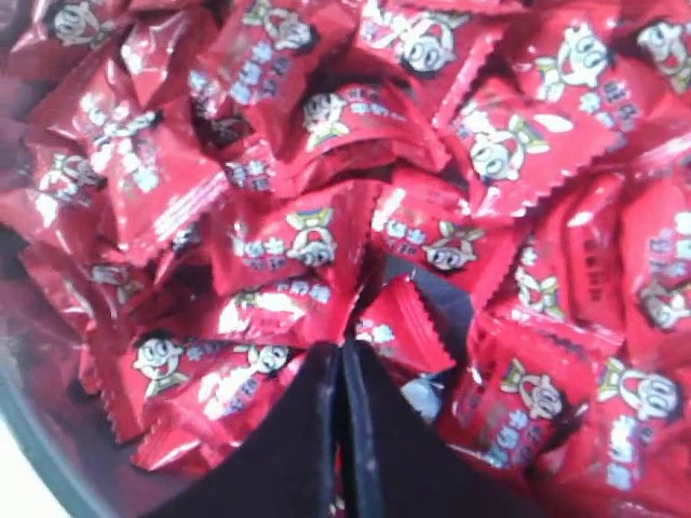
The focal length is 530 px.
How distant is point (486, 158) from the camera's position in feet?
0.35

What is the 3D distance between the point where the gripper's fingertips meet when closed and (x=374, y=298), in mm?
21

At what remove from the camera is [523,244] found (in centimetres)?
11.5

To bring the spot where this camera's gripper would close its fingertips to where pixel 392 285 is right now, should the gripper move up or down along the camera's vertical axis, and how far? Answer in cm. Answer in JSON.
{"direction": "up", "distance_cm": 2.0}

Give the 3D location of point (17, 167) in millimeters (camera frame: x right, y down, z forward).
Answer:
(-86, -18, 142)

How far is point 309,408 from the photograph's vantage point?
0.09 m

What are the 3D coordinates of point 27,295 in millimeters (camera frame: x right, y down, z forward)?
(-84, 16, 142)

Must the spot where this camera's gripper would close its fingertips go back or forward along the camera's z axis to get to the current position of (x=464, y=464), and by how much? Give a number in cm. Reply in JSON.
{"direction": "back", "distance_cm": 4.9}

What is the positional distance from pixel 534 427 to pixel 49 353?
122 mm

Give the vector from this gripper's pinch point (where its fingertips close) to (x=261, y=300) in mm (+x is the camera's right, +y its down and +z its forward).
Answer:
(-20, -16, 11)

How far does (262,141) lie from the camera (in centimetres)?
12.3

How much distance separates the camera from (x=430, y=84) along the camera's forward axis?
0.379 ft

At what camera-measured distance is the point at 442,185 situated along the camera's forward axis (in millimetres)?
118

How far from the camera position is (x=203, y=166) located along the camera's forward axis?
0.384ft

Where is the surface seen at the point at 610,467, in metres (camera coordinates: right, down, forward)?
(0.052, 0.046, 0.106)

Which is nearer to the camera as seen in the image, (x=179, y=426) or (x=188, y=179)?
(x=188, y=179)

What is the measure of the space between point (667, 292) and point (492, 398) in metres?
0.04

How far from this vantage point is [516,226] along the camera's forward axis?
0.370ft

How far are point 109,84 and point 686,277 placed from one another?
13.7 cm

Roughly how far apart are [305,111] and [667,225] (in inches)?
3.04

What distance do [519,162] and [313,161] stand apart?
44 mm

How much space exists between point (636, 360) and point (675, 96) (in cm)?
5.3

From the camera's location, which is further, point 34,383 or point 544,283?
point 34,383

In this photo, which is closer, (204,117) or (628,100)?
(628,100)

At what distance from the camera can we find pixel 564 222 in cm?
10.8
